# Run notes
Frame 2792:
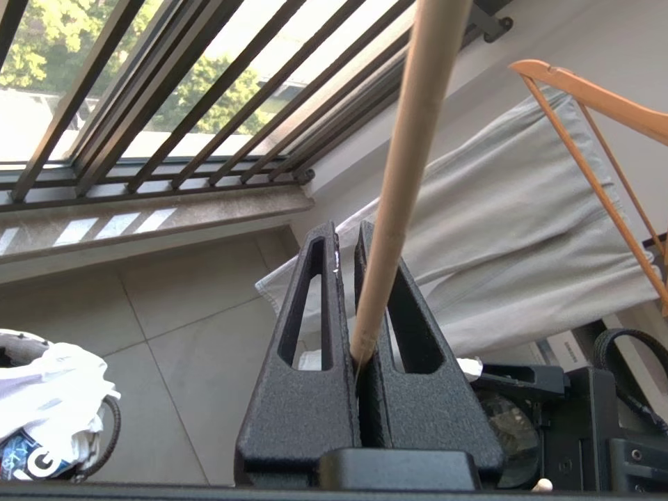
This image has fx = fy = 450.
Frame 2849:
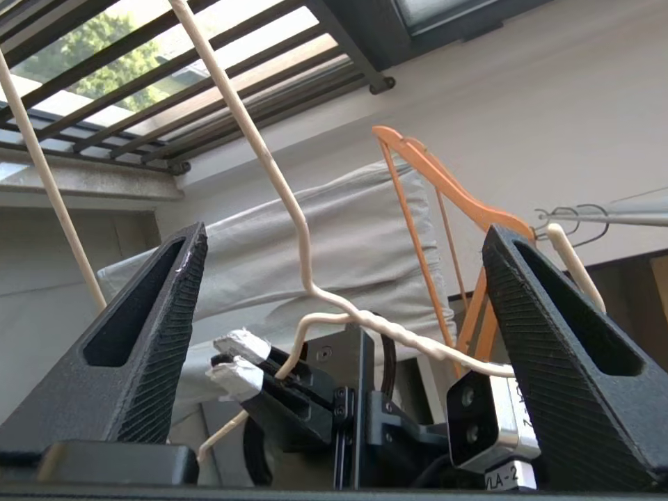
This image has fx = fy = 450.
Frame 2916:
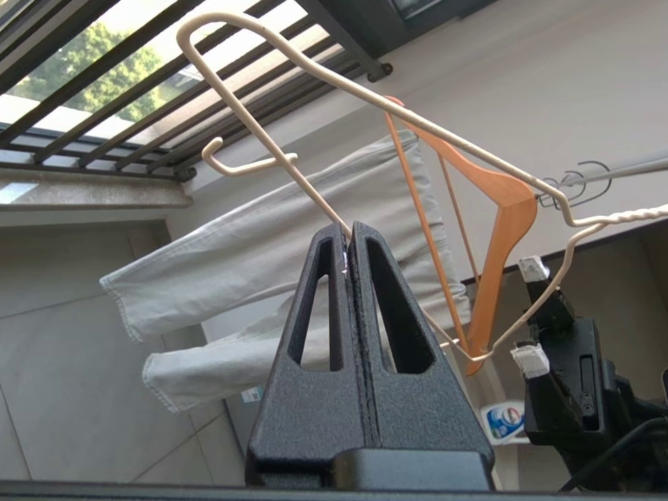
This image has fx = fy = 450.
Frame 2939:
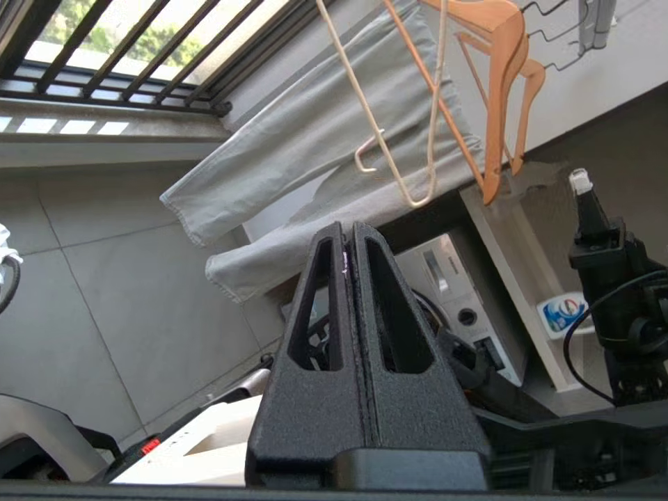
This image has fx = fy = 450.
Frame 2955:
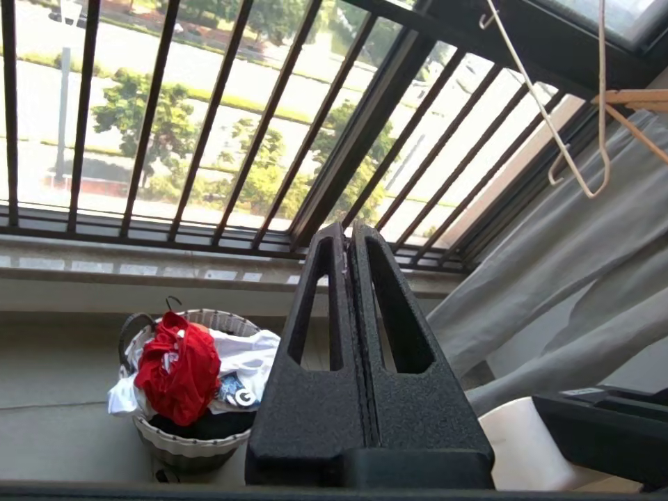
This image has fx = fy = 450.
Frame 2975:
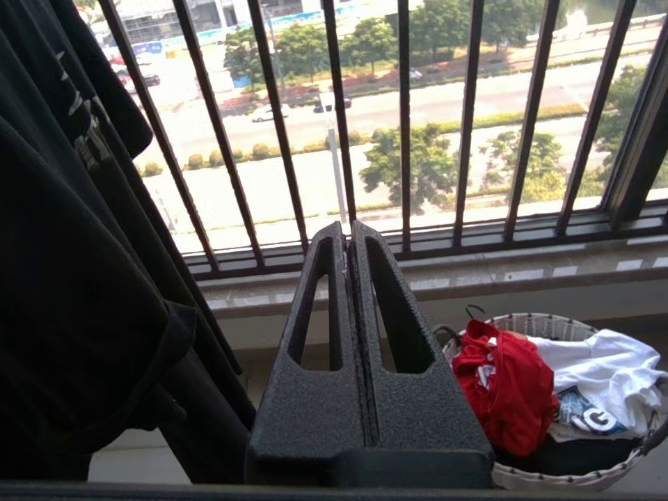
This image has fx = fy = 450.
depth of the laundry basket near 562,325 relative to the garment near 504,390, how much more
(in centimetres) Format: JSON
{"estimate_cm": 22.1}
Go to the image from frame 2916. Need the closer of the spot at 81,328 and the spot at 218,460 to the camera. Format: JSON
{"estimate": "spot at 81,328"}
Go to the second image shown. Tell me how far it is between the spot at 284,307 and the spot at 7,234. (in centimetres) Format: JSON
{"estimate_cm": 97.5}
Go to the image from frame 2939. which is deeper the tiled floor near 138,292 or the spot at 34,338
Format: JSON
{"estimate": "tiled floor near 138,292"}
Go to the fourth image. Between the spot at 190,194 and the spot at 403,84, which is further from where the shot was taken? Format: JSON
{"estimate": "spot at 190,194"}
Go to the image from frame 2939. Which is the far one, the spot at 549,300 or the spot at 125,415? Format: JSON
{"estimate": "spot at 549,300"}
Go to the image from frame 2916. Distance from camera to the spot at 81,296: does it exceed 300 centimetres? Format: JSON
{"estimate": false}
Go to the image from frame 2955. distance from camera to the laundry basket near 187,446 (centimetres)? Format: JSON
{"estimate_cm": 95.8}
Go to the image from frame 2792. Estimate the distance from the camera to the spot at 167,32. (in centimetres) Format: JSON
{"estimate_cm": 78.5}
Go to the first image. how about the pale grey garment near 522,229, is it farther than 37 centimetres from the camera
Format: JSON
{"estimate": true}
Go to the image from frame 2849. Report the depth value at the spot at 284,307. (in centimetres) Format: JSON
{"estimate_cm": 100.5}
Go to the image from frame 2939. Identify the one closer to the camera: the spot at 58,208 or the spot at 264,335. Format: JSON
{"estimate": "spot at 58,208"}
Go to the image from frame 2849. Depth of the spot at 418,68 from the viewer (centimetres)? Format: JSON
{"estimate_cm": 136.4}
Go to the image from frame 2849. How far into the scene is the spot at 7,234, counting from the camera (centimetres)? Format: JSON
{"estimate_cm": 132.9}
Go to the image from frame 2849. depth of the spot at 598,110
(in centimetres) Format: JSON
{"estimate_cm": 124.6}
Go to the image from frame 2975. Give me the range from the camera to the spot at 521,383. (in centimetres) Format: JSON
{"estimate_cm": 79.0}
